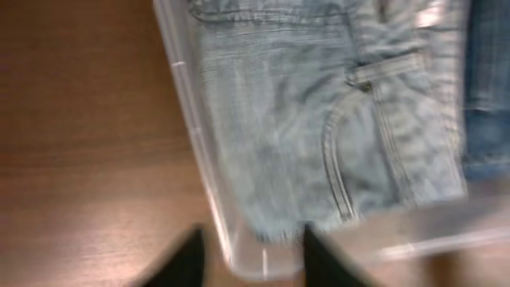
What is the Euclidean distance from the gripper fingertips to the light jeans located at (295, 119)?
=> 129mm
